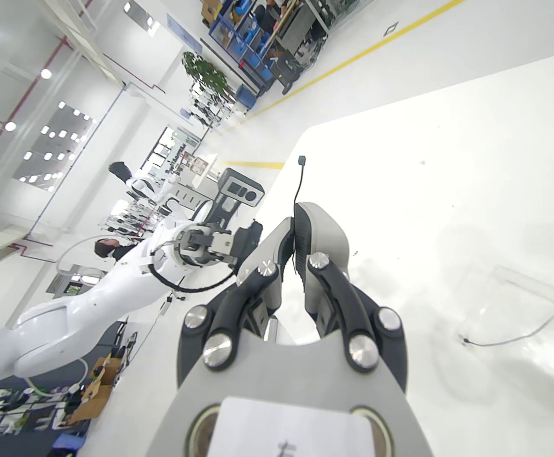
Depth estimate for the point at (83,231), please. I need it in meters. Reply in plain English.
4.99 m.
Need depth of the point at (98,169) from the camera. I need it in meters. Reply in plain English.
It's about 5.01 m away.
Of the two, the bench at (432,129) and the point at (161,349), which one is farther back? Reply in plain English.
The point at (161,349).
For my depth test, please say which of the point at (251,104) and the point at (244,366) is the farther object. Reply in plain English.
The point at (251,104) is farther.
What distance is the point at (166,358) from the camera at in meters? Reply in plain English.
2.28 m, roughly.
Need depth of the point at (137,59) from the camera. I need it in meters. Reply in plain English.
4.71 m.
